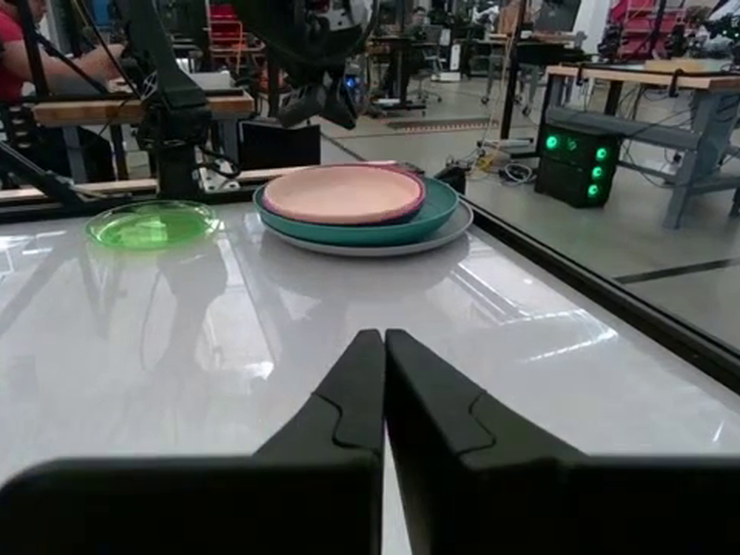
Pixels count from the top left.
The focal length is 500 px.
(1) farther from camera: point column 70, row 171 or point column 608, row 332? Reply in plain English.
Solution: Point column 70, row 171 is further.
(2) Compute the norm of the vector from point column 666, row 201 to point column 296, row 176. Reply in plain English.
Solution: 145.1 in
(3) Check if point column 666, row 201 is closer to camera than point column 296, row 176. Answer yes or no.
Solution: no
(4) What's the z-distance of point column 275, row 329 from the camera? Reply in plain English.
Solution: Somewhere near 16.6 in.
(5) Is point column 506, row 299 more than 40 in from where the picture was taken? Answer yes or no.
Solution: no
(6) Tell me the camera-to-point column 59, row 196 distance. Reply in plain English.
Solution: Somewhere near 26.0 in.
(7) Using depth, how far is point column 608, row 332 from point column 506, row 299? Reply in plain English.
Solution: Just about 3.5 in.
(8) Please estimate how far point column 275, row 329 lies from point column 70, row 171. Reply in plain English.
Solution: 76.6 in or so.
